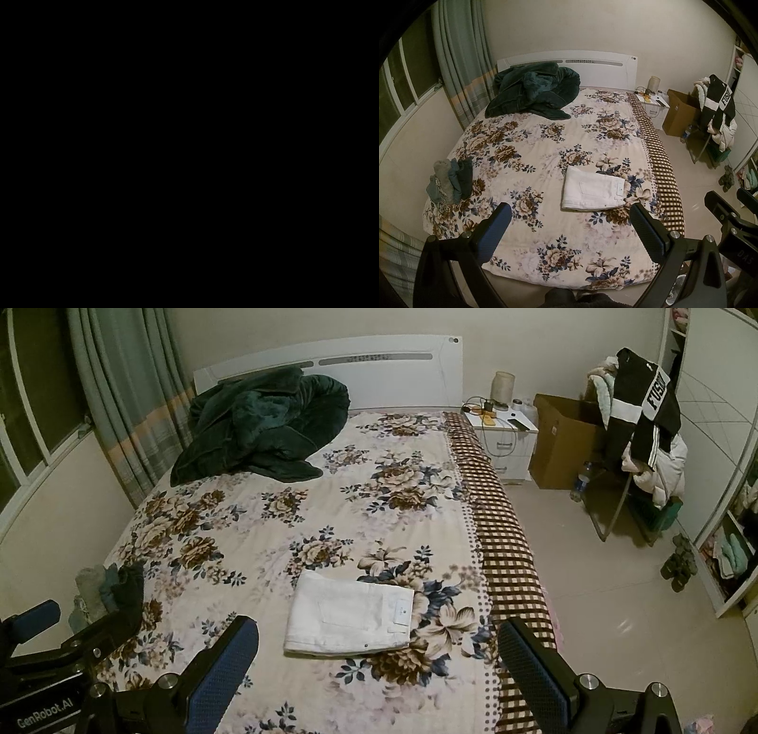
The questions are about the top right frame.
How much is the distance from the white pants at (592, 192) to the dark green blanket at (533, 92)?
1: 6.30 m 2: 0.95 m 3: 3.35 m 4: 1.79 m
2

How much is the distance from the spot at (632, 171) to the bed at (525, 152)?
1: 0.24 m 2: 0.41 m 3: 0.70 m
3

How much is the distance from the spot at (634, 91) to the spot at (527, 182)?
1: 0.61 m 2: 2.97 m 3: 1.75 m 4: 1.03 m
3

How much is the distance from the spot at (484, 127) to the spot at (460, 86)?
1: 0.40 m 2: 0.61 m 3: 0.95 m 4: 1.46 m
2

How much is the distance from the spot at (579, 236) to the spot at (578, 130)?
1: 1.50 m 2: 3.01 m 3: 0.75 m
3

